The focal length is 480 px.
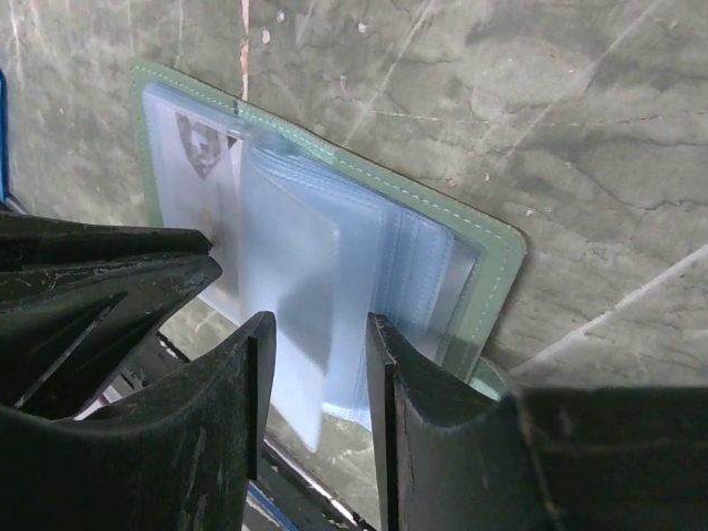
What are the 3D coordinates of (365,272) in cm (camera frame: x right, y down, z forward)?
(0.3, 0.2, 14.7)

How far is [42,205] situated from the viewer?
0.343 meters

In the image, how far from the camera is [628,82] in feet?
0.294

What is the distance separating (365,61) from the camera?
123 mm

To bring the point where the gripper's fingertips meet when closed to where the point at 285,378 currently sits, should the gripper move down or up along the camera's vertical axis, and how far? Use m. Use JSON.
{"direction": "down", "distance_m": 0.030}

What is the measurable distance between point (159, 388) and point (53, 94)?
0.238m

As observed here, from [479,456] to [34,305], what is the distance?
143 mm

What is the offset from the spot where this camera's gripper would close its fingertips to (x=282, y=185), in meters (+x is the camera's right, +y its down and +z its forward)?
(-0.013, -0.044, 0.004)

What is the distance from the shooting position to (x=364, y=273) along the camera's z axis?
14.7cm

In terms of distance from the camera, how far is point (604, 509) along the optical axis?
29mm

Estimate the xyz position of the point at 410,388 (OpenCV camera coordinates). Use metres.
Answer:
(0.010, 0.022, 0.084)

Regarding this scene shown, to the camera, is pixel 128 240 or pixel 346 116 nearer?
pixel 346 116

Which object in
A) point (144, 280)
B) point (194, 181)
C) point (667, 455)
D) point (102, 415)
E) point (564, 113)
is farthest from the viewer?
point (194, 181)

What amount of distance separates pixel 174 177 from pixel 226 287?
0.050m

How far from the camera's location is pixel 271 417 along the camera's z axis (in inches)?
9.62

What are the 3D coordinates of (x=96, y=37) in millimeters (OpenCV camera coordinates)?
(-110, -98, 200)

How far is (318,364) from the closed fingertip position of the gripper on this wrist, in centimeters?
3.9

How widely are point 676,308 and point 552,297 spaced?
2.5 centimetres

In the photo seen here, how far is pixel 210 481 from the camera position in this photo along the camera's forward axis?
0.073 meters

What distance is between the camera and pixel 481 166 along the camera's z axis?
0.115m

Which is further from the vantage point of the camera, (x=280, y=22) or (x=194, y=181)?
(x=194, y=181)

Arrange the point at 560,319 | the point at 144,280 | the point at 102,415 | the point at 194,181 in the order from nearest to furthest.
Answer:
the point at 102,415
the point at 560,319
the point at 144,280
the point at 194,181

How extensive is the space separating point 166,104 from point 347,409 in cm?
13.6

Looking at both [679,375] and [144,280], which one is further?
[144,280]

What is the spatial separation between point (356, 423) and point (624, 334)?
0.109 metres

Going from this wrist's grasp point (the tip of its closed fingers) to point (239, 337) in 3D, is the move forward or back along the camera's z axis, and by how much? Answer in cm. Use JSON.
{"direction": "back", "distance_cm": 3.3}

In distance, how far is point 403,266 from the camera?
0.450 ft
